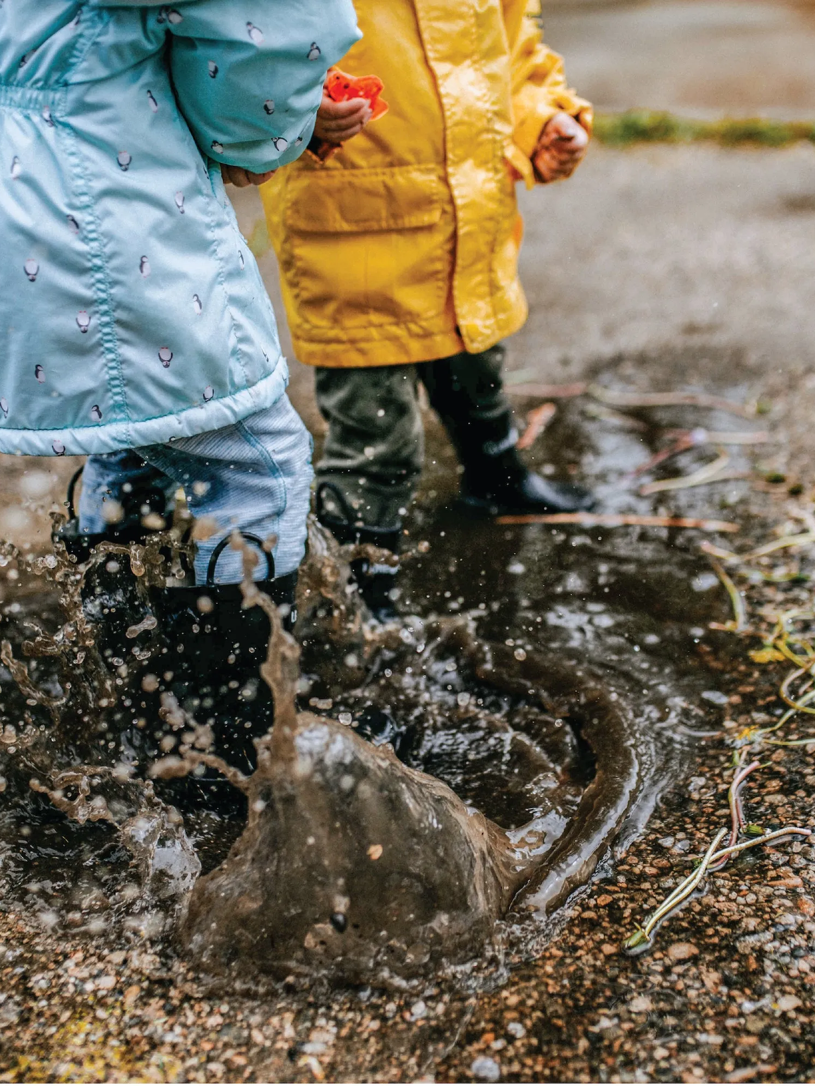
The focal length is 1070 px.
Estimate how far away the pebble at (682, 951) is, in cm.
140.3
